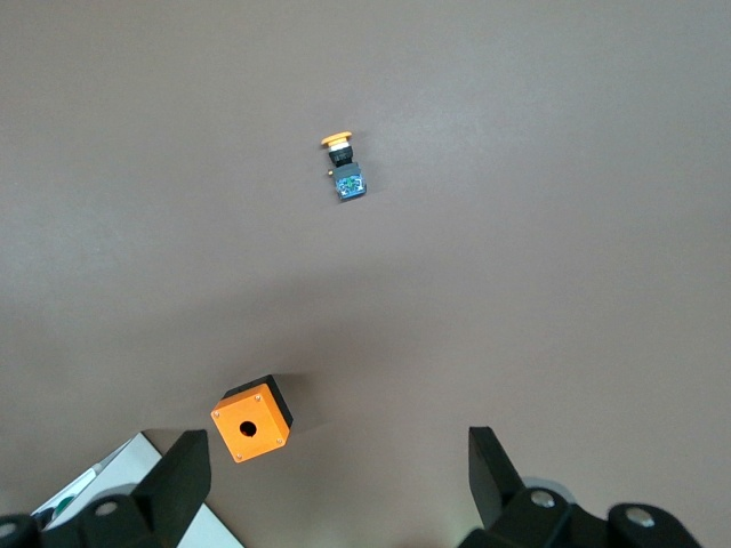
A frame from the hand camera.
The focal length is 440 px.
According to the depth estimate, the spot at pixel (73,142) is 22.0 inches from the camera.
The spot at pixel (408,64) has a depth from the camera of 21.1 inches.
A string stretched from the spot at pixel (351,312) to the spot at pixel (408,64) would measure 12.6 inches.
